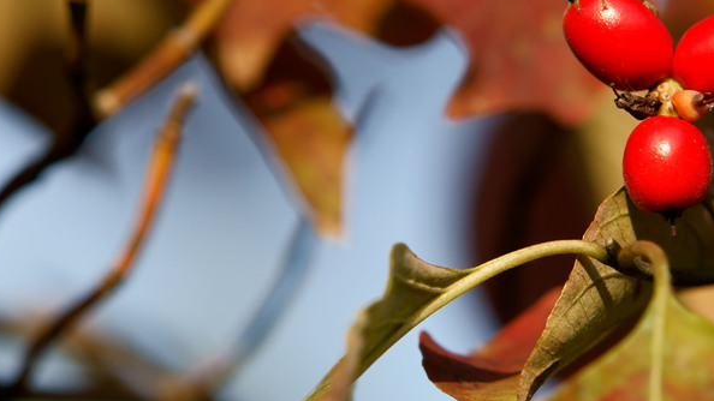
Any idea how far the green stem at (483, 276) is from the cluster of red berries at (673, 83) in cm?
2.6 cm
Looking from the camera, how much further away is the spot at pixel (572, 88) than the green stem at (483, 276) in cm?
5.8 cm
What's the z-distance of the cluster of red berries at (673, 83) from the camera in cm?
14.8 cm
